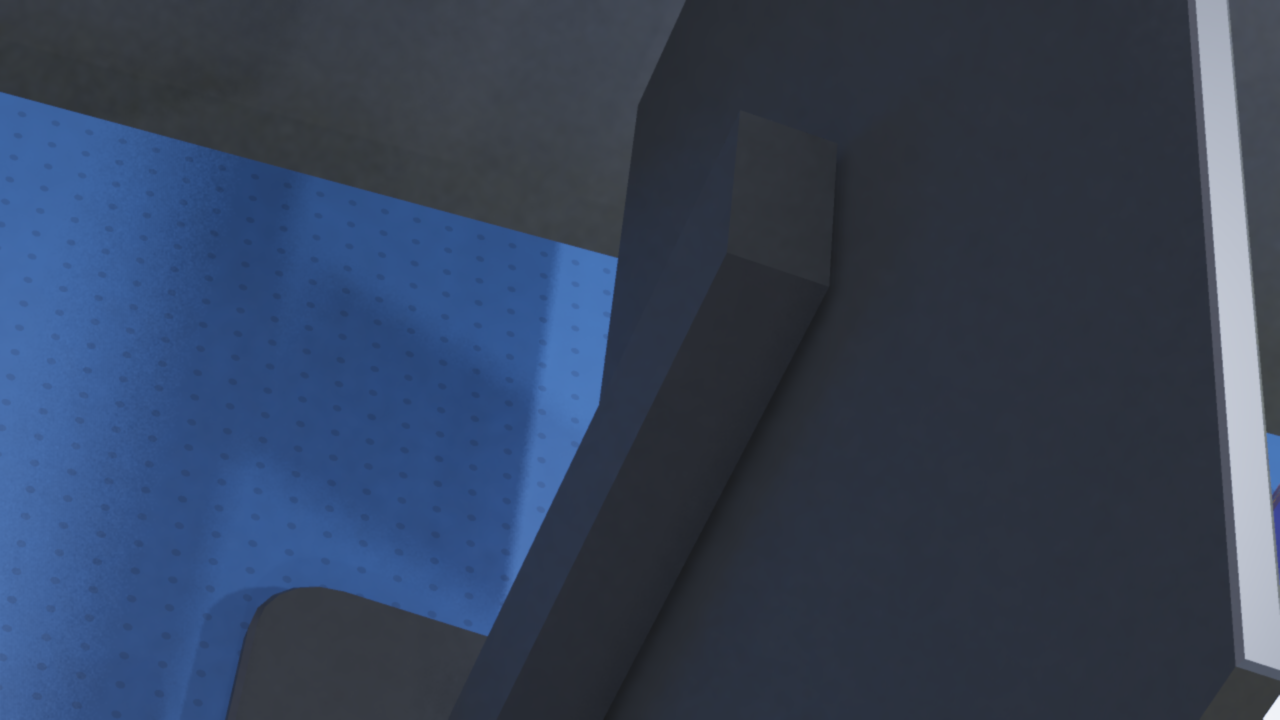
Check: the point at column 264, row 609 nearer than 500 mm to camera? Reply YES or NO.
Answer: NO
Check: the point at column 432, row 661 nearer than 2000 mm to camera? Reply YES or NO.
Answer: YES
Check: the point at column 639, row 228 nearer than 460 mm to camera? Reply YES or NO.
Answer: NO
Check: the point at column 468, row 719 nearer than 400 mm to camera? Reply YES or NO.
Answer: NO
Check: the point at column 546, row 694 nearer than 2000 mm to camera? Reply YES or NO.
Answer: YES
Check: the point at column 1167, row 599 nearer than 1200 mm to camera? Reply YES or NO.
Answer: YES
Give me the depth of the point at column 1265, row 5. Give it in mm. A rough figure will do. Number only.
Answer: 1263
